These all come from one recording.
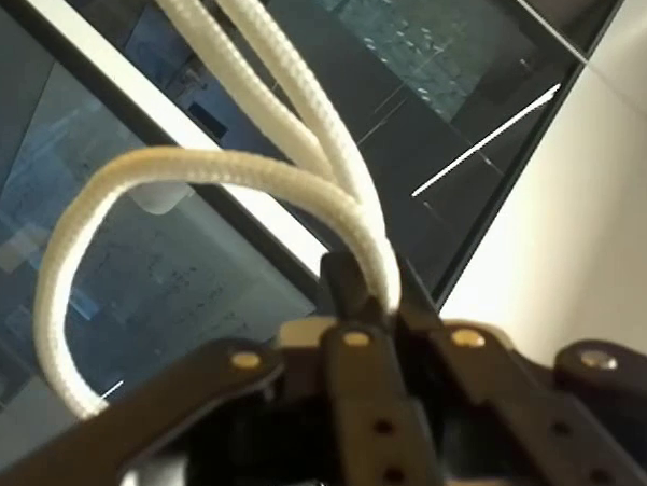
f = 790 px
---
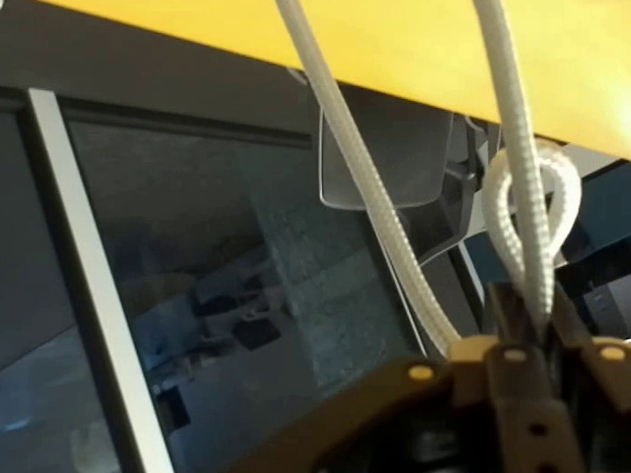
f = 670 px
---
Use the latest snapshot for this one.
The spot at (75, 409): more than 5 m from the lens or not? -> no
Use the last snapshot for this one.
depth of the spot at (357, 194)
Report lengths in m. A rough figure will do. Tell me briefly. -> The spot at (357, 194) has a depth from the camera of 1.3 m.
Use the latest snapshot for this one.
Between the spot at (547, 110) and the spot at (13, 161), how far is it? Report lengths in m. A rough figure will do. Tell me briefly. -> The real-world distance between the spot at (13, 161) and the spot at (547, 110) is approximately 2.1 m.
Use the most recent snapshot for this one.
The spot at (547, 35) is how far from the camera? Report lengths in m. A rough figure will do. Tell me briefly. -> Measured from the camera, the spot at (547, 35) is 1.3 m away.
